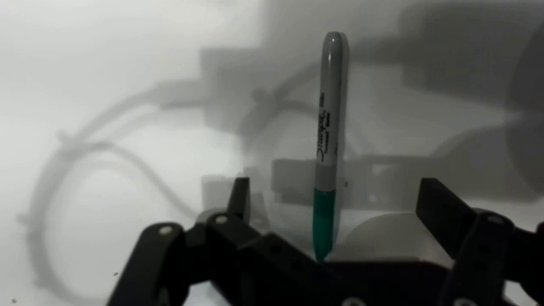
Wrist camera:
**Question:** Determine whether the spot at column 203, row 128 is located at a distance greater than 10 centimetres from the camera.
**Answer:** Yep.

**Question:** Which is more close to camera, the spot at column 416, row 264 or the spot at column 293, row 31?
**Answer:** The spot at column 416, row 264.

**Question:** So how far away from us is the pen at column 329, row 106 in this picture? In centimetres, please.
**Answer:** About 18 centimetres.

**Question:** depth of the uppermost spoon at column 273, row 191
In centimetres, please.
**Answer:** No uppermost spoon in view.

